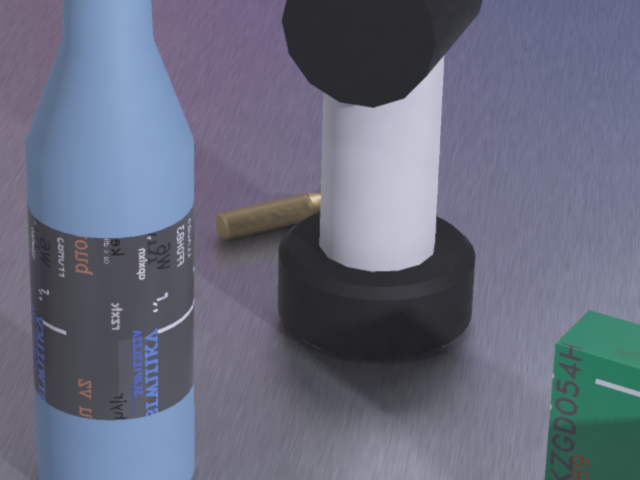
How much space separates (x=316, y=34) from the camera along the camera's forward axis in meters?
0.945

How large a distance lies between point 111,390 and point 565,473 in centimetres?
16.8

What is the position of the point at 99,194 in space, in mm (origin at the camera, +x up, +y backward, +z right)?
(16, -838, -76)

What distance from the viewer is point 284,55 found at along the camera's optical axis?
128.0 centimetres

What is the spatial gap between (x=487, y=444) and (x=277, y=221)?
0.194 m

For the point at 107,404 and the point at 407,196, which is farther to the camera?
the point at 407,196

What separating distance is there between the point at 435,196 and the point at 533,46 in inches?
12.58

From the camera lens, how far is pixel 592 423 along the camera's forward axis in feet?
2.848

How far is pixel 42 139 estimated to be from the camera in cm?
84.4

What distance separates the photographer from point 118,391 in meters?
0.875

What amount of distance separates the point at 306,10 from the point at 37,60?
1.164 feet

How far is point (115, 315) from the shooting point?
860mm

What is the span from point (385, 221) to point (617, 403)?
16.4 centimetres

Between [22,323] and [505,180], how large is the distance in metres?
0.260

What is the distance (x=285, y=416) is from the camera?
37.84 inches

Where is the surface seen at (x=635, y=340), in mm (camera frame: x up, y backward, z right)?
(-36, -864, 113)

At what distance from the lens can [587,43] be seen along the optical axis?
1.304m

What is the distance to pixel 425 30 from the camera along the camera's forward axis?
0.928 m

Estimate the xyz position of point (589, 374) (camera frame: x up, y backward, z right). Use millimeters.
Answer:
(-48, -860, 96)

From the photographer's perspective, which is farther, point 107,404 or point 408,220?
point 408,220
